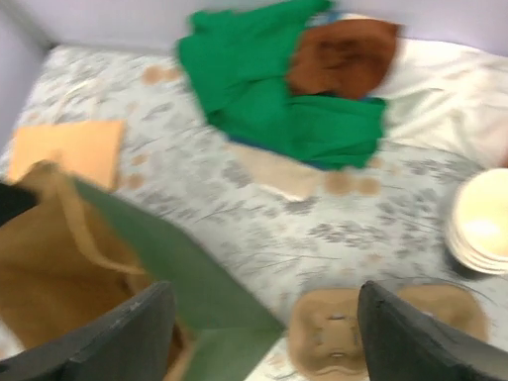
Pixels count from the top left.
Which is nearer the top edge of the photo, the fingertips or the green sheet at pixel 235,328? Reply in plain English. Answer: The fingertips are nearer the top of the photo than the green sheet at pixel 235,328.
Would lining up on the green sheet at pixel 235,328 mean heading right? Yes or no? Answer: No
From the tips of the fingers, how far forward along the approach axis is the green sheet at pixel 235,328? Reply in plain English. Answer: Approx. 9.6 centimetres.
